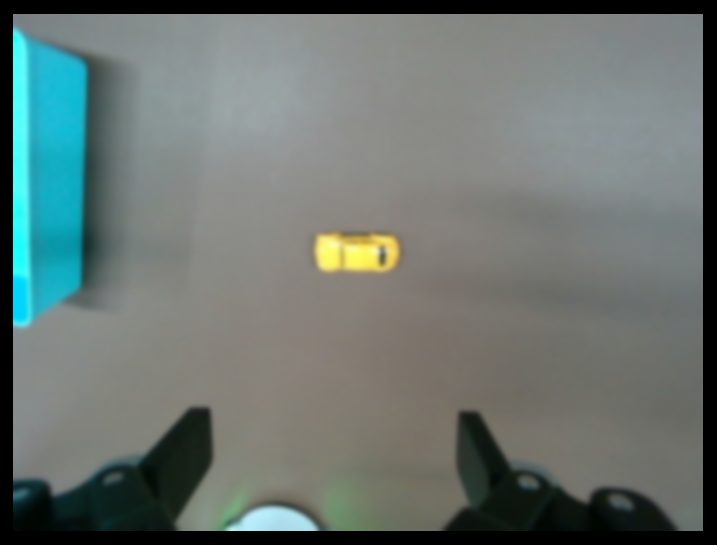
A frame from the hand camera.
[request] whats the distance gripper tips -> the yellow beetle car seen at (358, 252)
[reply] From the fingertips, the distance to the yellow beetle car seen at (358, 252) comes to 14.7 inches.
